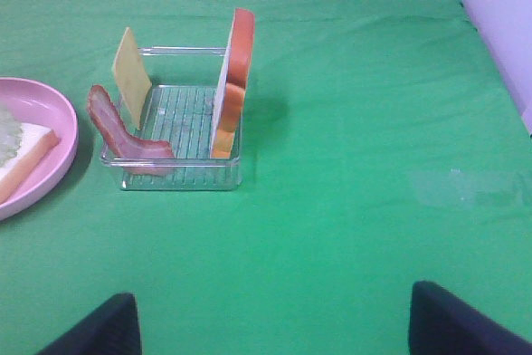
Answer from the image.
Suppose the bacon strip at pixel [126, 145] were carried across to the other side of the gripper. Would the gripper then be to the left of it, as the camera sees it? -> yes
Would turning the camera to the left make the bacon strip at pixel [126, 145] drift toward the edge of the frame? -> no
Is there more horizontal room between the cheese slice at pixel [132, 79] and the left edge of the photo than between it and the right edge? -> no
Hit the cheese slice at pixel [132, 79] sideways toward the nearest side edge of the frame. Which way is that, right or left? -> left
